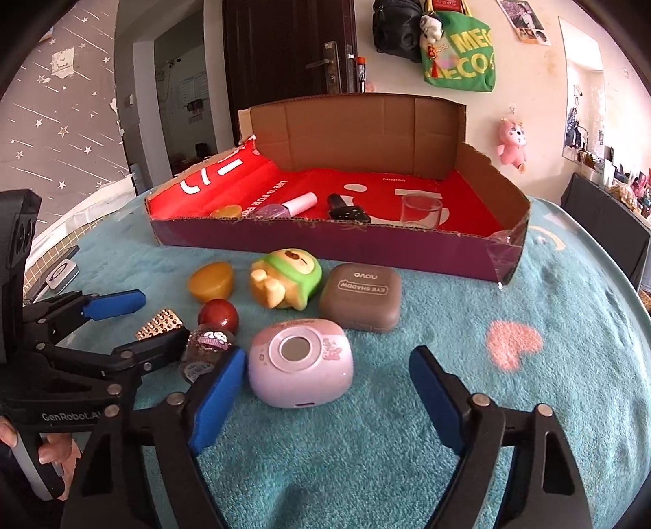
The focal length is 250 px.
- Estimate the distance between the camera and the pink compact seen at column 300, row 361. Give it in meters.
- 0.105 meters
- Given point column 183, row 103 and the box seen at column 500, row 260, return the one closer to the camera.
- the box seen at column 500, row 260
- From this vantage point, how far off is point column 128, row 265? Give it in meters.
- 0.223 meters
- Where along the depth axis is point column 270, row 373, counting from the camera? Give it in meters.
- 0.103 meters
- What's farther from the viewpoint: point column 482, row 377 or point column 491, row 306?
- point column 491, row 306
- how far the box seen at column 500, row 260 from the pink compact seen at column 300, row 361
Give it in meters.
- 0.152 meters
